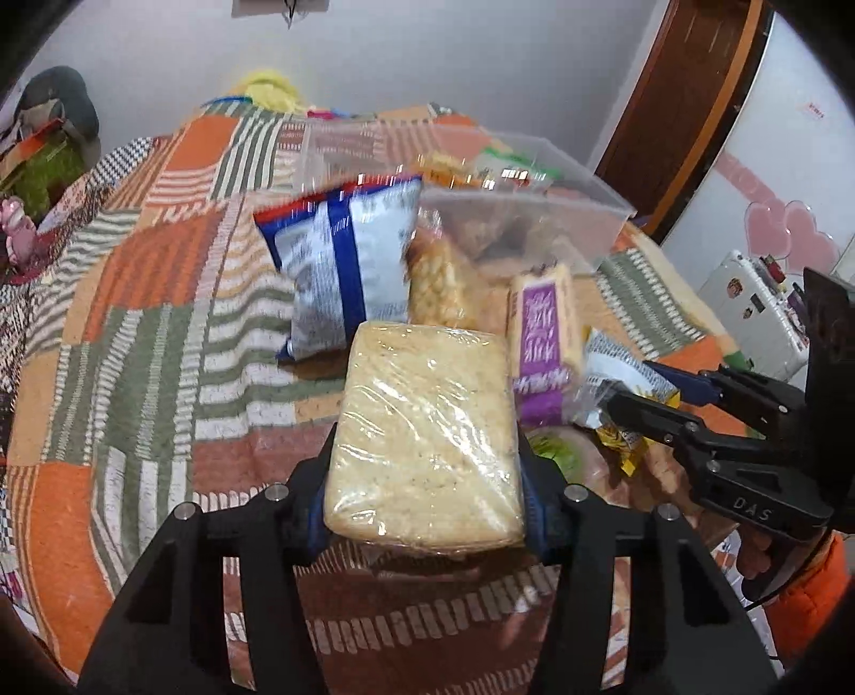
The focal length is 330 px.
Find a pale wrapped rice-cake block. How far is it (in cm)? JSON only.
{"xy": [428, 433], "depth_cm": 9.5}
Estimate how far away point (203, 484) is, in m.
0.135
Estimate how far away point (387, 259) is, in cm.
14.6
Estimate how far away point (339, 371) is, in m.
0.176
